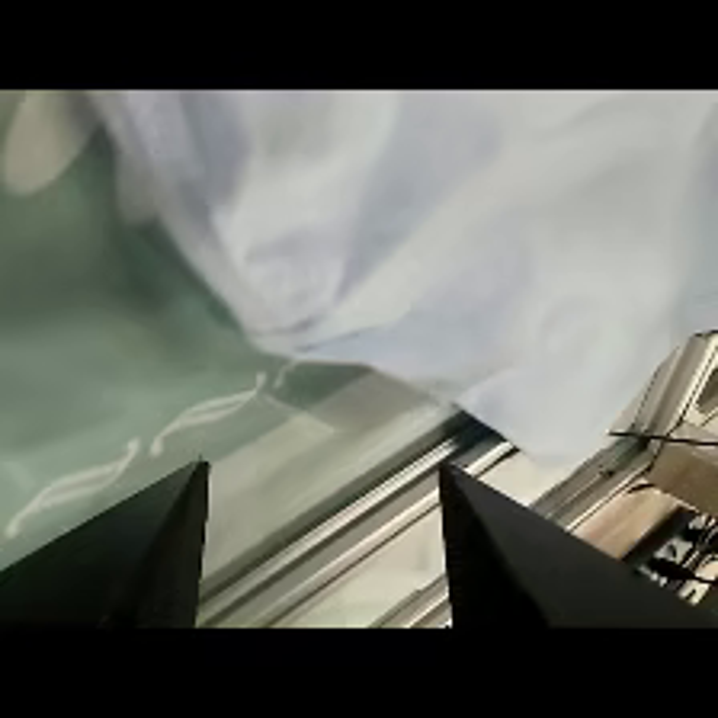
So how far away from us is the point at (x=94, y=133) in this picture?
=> 14.2 cm
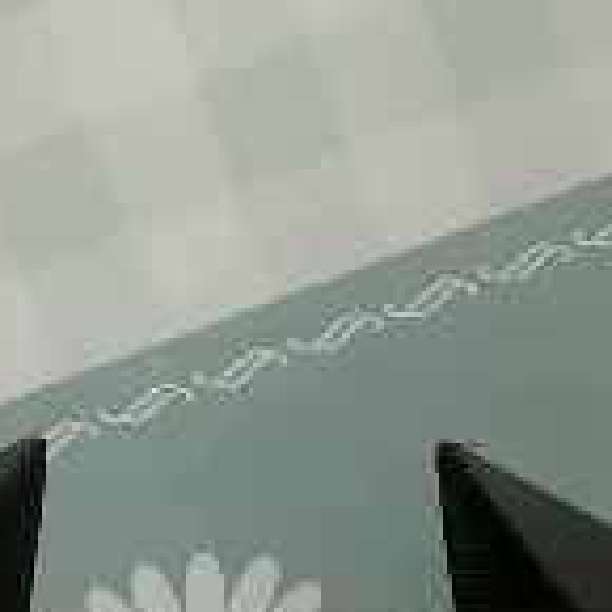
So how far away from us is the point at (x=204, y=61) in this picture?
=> 33.5 cm
